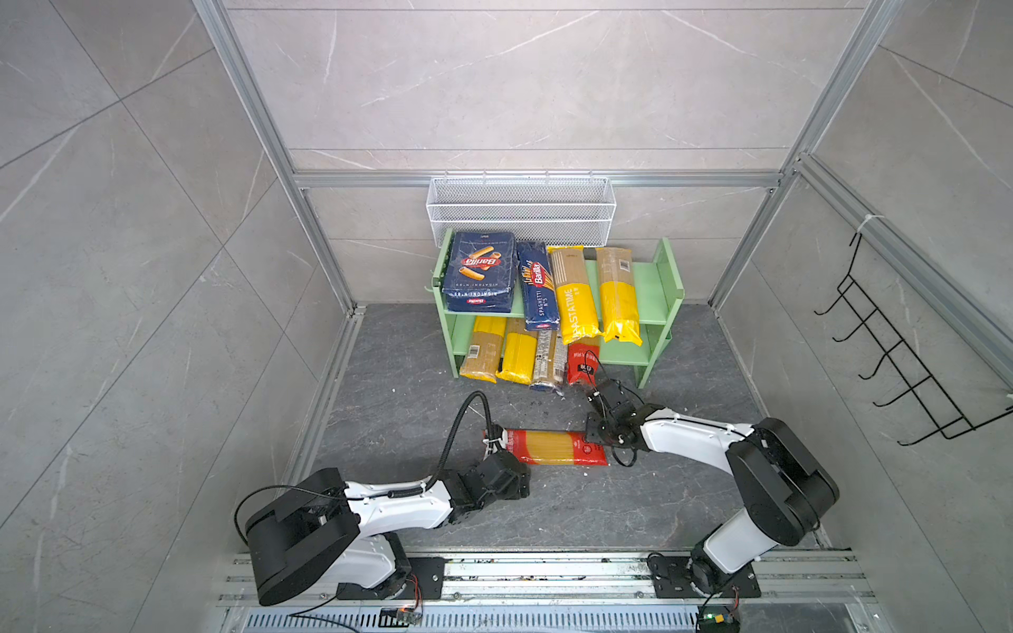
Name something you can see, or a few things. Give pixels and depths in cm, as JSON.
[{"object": "large yellow spaghetti bag front", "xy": [519, 349], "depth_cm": 92.0}, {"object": "yellow spaghetti bag", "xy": [619, 303], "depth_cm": 80.5}, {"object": "blue Barilla spaghetti box", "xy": [540, 292], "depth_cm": 81.8}, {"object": "blue Barilla rigatoni box", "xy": [480, 273], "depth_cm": 82.6}, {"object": "yellow spaghetti bag with lettering", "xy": [579, 316], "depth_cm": 77.8}, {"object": "yellow spaghetti bag", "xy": [481, 361], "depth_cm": 90.2}]
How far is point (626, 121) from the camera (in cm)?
83.9
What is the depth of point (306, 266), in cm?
104.3
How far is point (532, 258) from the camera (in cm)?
89.7
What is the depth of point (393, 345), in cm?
113.3
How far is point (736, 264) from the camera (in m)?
1.12
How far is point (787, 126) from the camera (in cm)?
85.9
